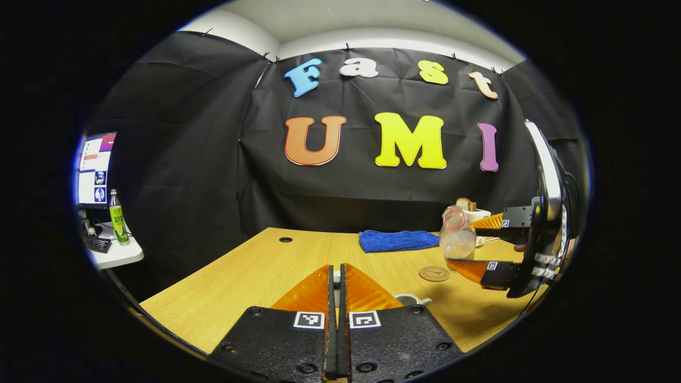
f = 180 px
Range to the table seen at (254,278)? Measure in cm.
32.2
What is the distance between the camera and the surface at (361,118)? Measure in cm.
78.3
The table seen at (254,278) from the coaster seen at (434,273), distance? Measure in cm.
47.7
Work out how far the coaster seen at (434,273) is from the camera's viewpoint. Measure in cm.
36.7
